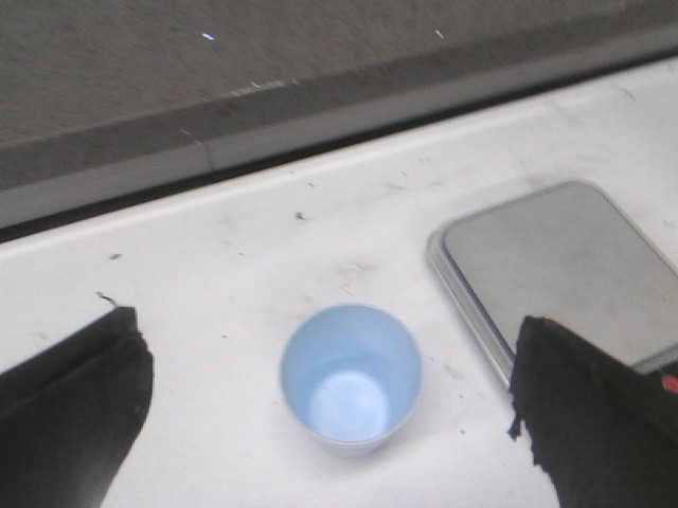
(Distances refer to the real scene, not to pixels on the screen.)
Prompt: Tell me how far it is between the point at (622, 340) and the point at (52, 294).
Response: 39.6 centimeters

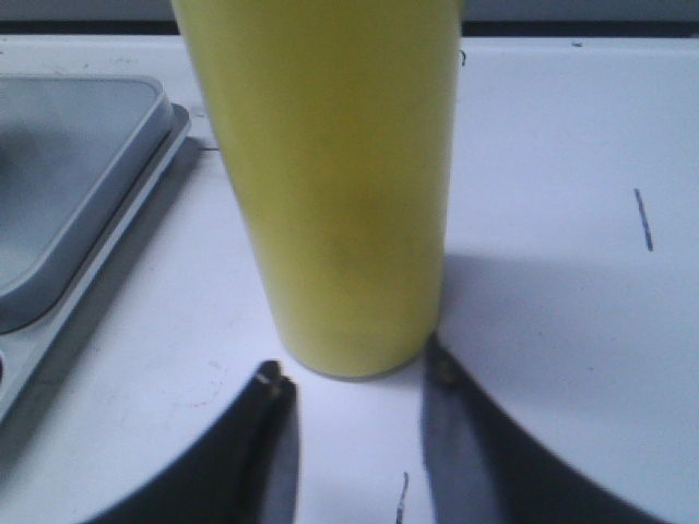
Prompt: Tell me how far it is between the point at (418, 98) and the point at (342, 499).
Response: 11.4 centimeters

